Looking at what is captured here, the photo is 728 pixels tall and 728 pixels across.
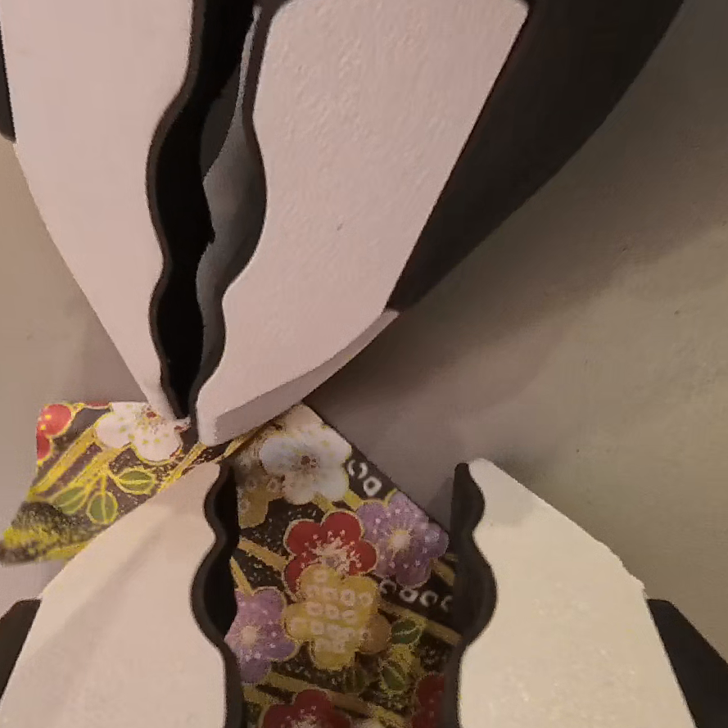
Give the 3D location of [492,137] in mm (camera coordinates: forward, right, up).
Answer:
(91, 15, 26)

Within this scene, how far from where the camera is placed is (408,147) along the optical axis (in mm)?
93

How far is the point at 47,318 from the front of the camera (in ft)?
0.499

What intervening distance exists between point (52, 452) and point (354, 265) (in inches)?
3.37

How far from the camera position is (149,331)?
0.117 m

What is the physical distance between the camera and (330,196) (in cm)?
9.8

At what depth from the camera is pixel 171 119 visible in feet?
0.322

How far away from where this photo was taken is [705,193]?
0.538ft

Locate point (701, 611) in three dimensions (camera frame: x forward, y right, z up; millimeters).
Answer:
(139, 74, -55)

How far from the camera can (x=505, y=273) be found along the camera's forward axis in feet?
0.519

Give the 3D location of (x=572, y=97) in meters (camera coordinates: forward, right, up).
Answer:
(0.087, 0.024, 0.029)

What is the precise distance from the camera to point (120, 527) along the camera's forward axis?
102 millimetres

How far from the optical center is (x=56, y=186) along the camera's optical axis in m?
0.107
